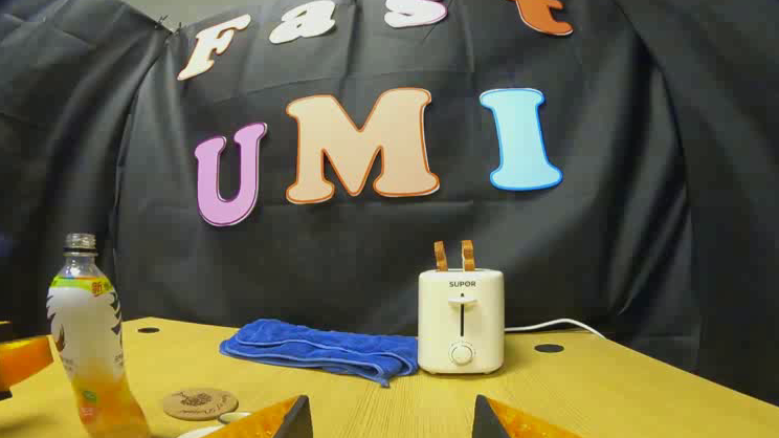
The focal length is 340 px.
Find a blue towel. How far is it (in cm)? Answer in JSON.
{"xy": [377, 356], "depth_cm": 47.8}
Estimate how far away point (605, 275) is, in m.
0.652
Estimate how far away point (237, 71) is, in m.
0.896
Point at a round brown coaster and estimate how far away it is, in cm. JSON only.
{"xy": [195, 403], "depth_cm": 30.0}
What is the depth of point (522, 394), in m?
0.368
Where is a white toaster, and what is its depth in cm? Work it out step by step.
Location: (461, 297)
Edge pixels: (418, 321), (503, 321)
Span in the image = 503 − 418 = 85 px
Physical span ≈ 11.9 cm
Distance from the camera = focal length × physical span ÷ span in the image = 340 × 11.9 ÷ 85 = 47.6 cm
